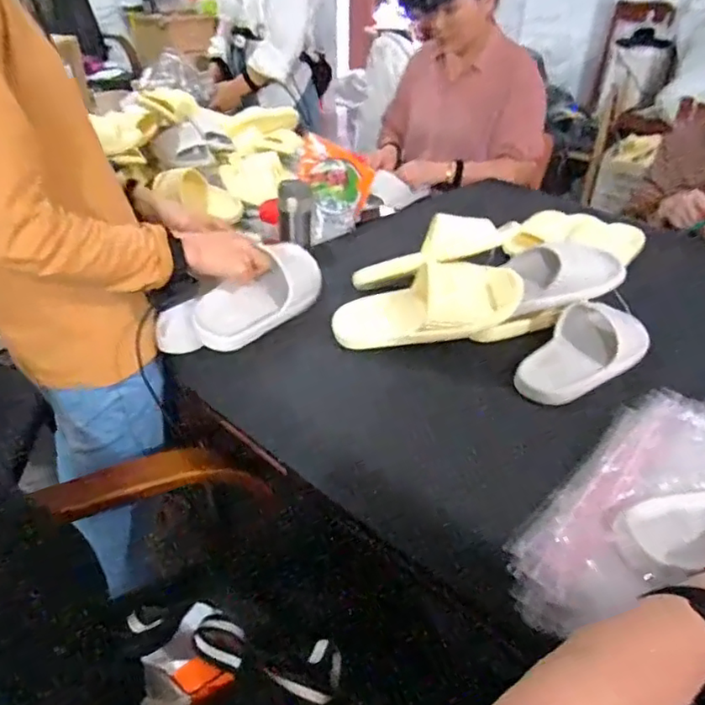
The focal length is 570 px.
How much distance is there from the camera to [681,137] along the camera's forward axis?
1.377 metres

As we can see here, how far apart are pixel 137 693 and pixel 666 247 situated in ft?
4.284

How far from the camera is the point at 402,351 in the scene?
906mm

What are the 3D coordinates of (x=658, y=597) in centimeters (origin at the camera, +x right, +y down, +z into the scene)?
(21.2, 17.1, 38.2)

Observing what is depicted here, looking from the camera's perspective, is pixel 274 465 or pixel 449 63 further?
pixel 449 63

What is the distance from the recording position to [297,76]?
188.7 cm

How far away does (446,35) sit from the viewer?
4.956ft

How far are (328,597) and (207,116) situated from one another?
138.5cm

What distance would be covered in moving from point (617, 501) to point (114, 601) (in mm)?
637

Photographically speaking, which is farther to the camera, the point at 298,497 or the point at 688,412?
the point at 298,497

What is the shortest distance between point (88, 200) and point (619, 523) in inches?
27.75

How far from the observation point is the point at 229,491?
81.8 centimetres

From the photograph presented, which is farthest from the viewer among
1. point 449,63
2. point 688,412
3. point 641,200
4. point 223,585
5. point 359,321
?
point 449,63

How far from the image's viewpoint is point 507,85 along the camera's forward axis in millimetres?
1542

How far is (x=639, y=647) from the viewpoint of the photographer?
383mm

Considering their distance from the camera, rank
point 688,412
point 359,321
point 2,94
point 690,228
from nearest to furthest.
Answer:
1. point 2,94
2. point 688,412
3. point 359,321
4. point 690,228

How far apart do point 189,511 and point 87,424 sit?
0.194 metres

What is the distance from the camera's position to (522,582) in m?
0.507

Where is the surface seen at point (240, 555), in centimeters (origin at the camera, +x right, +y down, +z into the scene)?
(-15.7, 28.7, 77.5)

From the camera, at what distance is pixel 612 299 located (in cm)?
84.2

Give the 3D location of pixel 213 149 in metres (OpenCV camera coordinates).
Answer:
(-0.357, -0.512, 1.509)

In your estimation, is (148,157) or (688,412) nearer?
(688,412)

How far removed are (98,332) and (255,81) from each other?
136.3 cm
